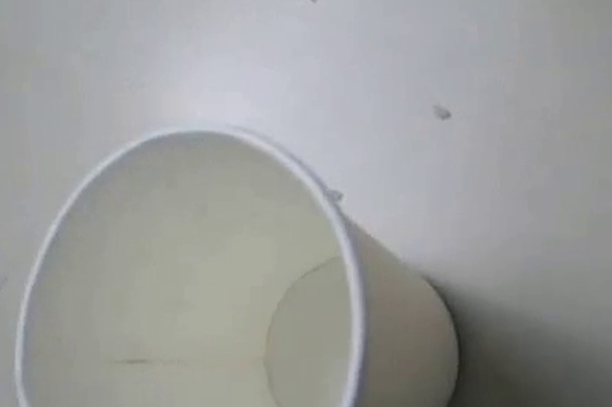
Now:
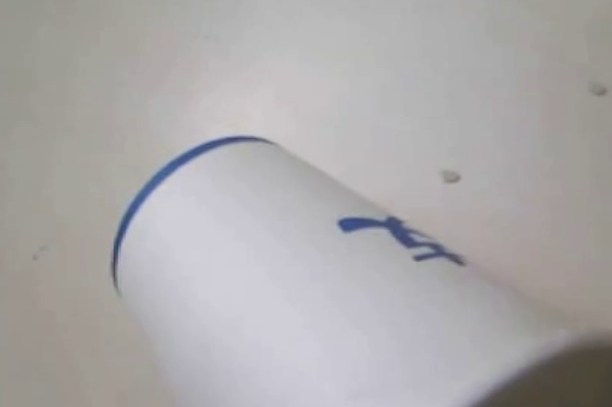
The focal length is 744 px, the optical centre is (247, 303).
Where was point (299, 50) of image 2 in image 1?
[197, 83]
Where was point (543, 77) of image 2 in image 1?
[396, 98]
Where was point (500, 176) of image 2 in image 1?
[369, 187]
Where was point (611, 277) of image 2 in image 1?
[460, 269]
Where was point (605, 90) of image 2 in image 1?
[446, 107]
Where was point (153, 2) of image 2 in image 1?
[68, 44]
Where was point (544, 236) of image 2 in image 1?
[407, 237]
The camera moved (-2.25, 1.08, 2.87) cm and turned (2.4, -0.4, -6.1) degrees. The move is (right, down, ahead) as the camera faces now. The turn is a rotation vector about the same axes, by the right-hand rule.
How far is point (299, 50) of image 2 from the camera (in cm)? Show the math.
Same point in image 1: (197, 83)
Lens distortion: small
With the camera's turn undone = (197, 83) rotated by (-2.4, 0.4, 6.1) degrees = (224, 113)
Shift in x = 224 − 299 = -75 px
Pixels from centre = 224 − 247 = -23 px
Depth = (focal length × move right − pixels from centre × move ahead) ÷ shift = (744 × (-2.25) − (-23) × 2.87) ÷ (-75) = (-1674 − (-66.01)) ÷ (-75) = -1607.99 ÷ (-75) = 21.4 cm
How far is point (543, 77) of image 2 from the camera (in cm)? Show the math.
Same point in image 1: (396, 98)
Lens distortion: small
With the camera's turn undone = (396, 98) rotated by (-2.4, 0.4, 6.1) degrees = (419, 148)
Shift in x = 419 − 543 = -124 px
Pixels from centre = 419 − 247 = 172 px
Depth = (focal length × move right − pixels from centre × move ahead) ÷ shift = (744 × (-2.25) − 172 × 2.87) ÷ (-124) = (-1674 − 493.64) ÷ (-124) = -2167.64 ÷ (-124) = 17.5 cm
